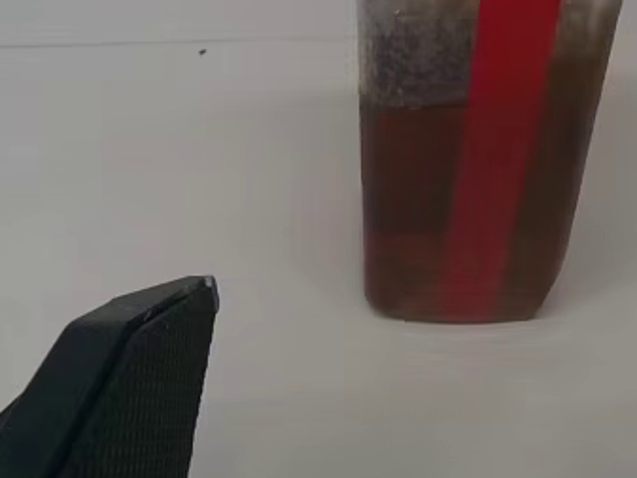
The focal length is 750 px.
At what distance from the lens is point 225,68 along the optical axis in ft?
0.731

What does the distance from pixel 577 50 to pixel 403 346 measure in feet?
0.220

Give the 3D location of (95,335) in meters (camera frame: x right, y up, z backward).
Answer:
(-0.022, -0.010, -0.078)

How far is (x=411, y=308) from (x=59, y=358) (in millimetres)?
91

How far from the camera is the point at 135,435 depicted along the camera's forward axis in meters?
0.076

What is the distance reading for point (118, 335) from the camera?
0.253 feet

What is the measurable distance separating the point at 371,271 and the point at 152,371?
78mm

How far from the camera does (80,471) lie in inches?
2.59

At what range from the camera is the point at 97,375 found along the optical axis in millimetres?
71

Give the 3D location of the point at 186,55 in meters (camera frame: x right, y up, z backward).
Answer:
(-0.039, 0.055, -0.229)

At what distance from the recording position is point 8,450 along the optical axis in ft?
0.213

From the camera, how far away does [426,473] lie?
0.125 metres

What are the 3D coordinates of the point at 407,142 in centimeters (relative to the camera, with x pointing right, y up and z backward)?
(1.6, 1.7, -13.1)

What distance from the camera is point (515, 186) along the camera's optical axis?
0.433 feet

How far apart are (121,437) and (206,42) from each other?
18.0cm

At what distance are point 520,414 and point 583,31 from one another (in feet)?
0.227

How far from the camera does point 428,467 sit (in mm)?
126
